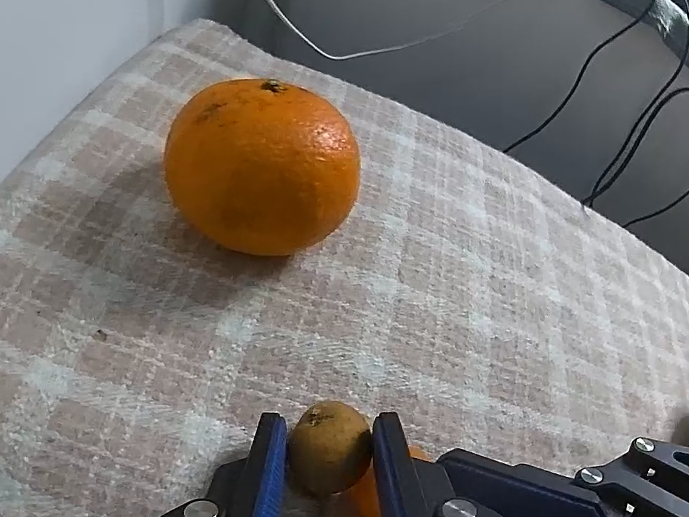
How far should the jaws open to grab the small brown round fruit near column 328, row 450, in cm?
The small brown round fruit near column 328, row 450: about 2 cm.
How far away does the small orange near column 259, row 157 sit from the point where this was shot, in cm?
Roughly 13 cm from the viewpoint.
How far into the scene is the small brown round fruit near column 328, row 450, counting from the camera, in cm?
Estimated at 12 cm.
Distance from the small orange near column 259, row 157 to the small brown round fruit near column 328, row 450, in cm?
They're about 9 cm apart.
